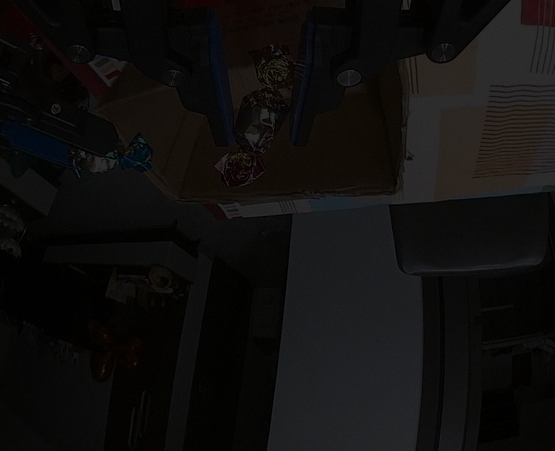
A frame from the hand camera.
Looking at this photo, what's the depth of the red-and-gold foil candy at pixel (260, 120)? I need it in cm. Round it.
11 cm

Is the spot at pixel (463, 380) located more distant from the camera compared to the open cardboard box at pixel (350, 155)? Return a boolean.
true

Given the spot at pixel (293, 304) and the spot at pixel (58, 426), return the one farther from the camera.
the spot at pixel (58, 426)

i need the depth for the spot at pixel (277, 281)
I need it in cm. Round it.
350 cm

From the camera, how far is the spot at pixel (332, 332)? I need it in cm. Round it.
125 cm

